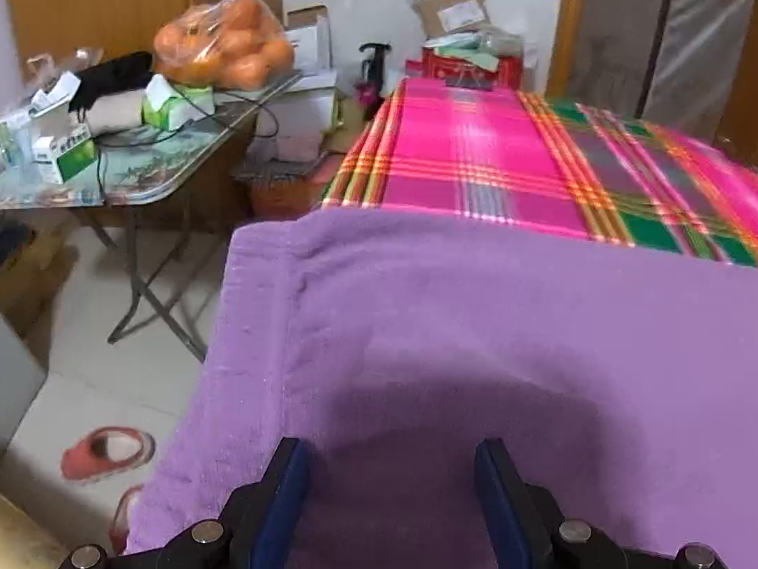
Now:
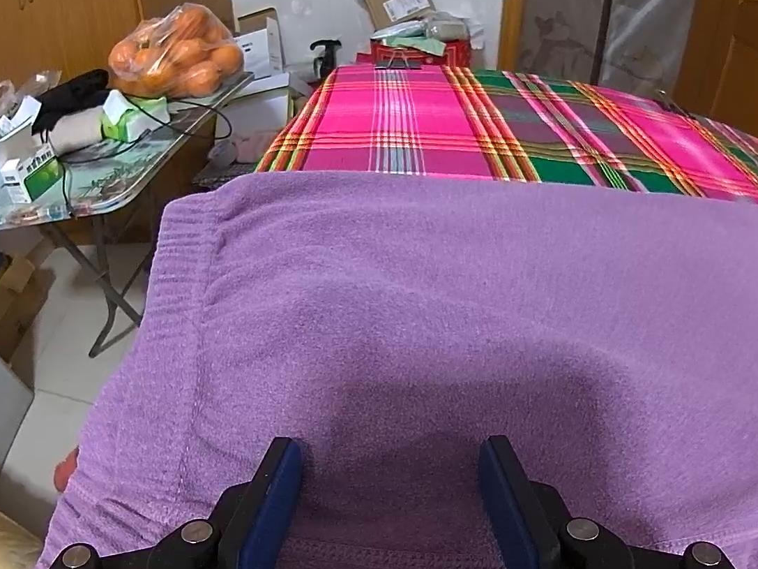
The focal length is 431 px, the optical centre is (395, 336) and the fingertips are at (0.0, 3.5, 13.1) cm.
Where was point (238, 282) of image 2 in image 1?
[321, 337]
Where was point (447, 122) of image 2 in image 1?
[530, 159]
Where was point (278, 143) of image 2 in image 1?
[351, 163]
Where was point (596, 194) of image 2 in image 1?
[686, 263]
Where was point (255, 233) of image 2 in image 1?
[340, 280]
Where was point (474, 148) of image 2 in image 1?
[562, 194]
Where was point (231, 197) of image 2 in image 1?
[313, 233]
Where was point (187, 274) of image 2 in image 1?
[264, 320]
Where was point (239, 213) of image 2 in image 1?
[321, 251]
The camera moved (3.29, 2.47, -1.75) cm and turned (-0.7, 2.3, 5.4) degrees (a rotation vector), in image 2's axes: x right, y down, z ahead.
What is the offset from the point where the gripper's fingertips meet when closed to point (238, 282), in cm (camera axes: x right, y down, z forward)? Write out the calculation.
Match in image 1: (321, 337)
Lens distortion: too large to triangulate
Depth by eye: about 16.2 cm
Right of the camera: about -6.2 cm
Down from the camera: about -2.1 cm
From the fingertips = (right, down, depth) - fingertips = (-6.2, -2.1, 16.2) - (0.0, 3.5, 13.1) = (-6.2, -5.6, 3.1) cm
Would the fingertips close on that exact spot? no
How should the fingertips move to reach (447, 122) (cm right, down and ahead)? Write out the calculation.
Match in image 1: (530, 159)
Lens distortion: too large to triangulate
Depth by eye: about 29.2 cm
Right of the camera: about 3.9 cm
Down from the camera: about -15.9 cm
From the fingertips = (right, down, depth) - fingertips = (3.9, -15.9, 29.2) - (0.0, 3.5, 13.1) = (3.9, -19.4, 16.1) cm
Would the fingertips close on that exact spot? no
